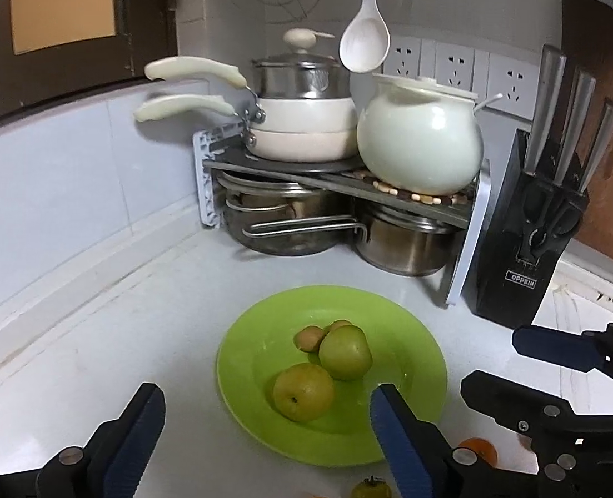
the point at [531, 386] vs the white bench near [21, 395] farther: the point at [531, 386]
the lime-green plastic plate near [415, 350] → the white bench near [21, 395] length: 42 cm
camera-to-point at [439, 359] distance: 31 cm
